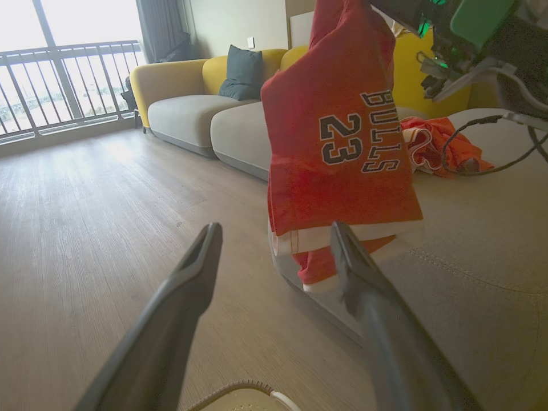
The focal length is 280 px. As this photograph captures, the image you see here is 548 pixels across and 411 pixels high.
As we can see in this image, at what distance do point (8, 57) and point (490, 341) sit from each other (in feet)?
13.060

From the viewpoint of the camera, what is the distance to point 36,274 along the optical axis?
103.7 centimetres

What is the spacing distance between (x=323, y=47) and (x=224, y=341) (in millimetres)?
708

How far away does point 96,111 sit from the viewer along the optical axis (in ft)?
10.659

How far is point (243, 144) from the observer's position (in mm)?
1491

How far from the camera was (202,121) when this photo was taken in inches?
71.54

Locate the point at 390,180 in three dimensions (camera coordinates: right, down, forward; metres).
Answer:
(0.085, -0.019, 0.201)

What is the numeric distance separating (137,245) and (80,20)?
307.3cm

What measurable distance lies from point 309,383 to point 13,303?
3.181 ft

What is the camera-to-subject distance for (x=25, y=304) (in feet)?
2.955

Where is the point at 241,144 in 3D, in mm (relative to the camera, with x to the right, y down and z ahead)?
(-176, -330, 1507)

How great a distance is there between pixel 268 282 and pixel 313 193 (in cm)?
71.5

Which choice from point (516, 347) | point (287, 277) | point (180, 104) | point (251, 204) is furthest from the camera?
point (180, 104)

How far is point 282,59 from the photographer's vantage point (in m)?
1.839

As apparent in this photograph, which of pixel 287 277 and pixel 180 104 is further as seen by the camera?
pixel 180 104

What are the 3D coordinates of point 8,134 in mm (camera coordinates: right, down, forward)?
(-2726, -729, 2841)

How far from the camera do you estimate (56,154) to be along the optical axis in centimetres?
261.8

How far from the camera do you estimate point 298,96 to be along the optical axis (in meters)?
0.192

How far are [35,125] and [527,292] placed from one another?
13.074 ft

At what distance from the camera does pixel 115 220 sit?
4.403 feet

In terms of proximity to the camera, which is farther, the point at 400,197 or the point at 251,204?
the point at 251,204

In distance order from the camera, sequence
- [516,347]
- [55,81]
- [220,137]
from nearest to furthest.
1. [516,347]
2. [220,137]
3. [55,81]

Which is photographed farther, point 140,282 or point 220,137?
point 220,137
